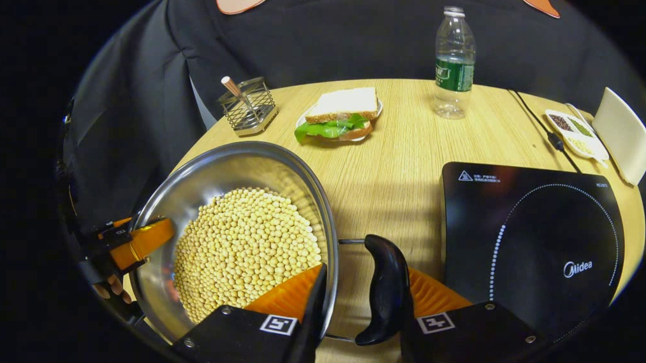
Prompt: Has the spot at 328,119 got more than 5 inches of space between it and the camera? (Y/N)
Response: Y

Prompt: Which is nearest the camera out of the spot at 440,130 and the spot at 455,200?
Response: spot at 455,200

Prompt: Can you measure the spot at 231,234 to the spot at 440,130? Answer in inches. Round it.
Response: 13

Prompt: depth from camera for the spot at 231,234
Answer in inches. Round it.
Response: 8

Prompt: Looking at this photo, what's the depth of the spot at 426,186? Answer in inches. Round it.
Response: 8

